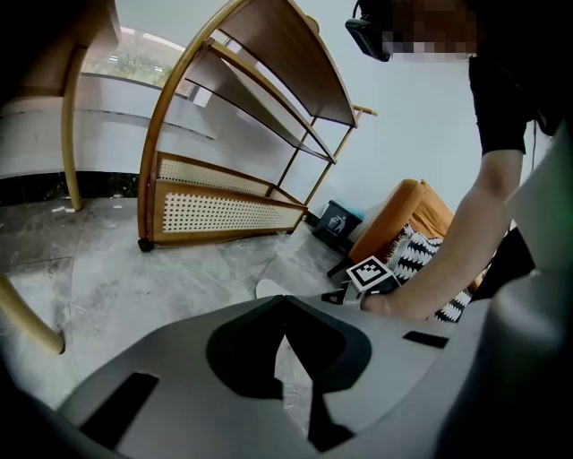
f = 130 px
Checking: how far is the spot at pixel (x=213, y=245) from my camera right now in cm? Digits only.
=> 41.0
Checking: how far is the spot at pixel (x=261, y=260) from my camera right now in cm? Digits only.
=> 47.7
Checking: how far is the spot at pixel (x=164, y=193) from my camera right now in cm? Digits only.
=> 21.4
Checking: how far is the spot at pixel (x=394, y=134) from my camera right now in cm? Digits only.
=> 79.3
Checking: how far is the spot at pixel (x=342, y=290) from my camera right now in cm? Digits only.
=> 23.0
